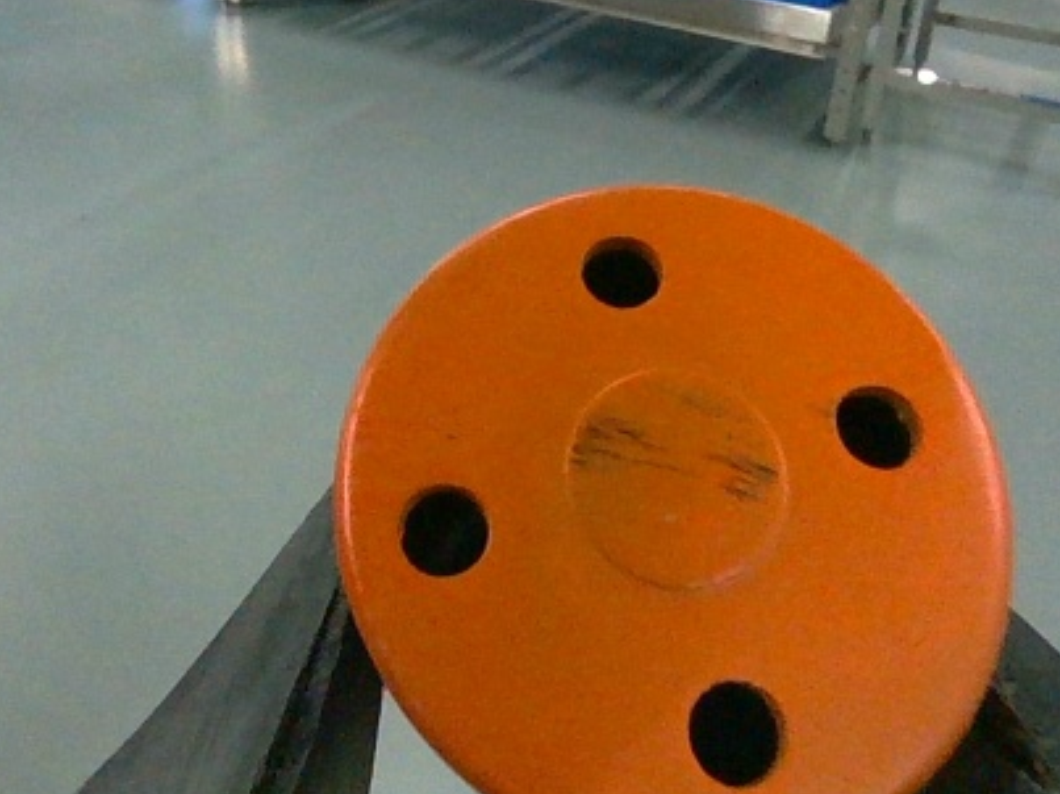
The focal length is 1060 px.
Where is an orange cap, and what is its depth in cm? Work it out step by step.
Location: (679, 508)
Edge pixels: (340, 524), (1008, 524)
Size in pixels = 1008 - 340 = 668 px
True size: about 4.2 cm
Depth = focal length * true size / size in pixels = 1060 * 4.2 / 668 = 6.7 cm
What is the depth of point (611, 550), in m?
0.07
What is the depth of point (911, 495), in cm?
6.7
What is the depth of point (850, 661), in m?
0.06
